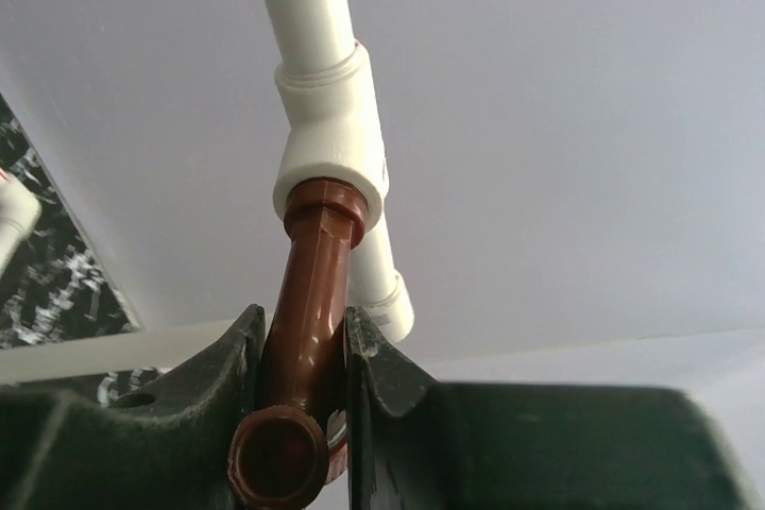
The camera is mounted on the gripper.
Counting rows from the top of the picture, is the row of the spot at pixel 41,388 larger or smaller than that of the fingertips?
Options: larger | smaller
larger
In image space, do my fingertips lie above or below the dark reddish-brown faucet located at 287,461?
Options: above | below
above
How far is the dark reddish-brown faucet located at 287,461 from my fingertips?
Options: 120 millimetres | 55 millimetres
55 millimetres
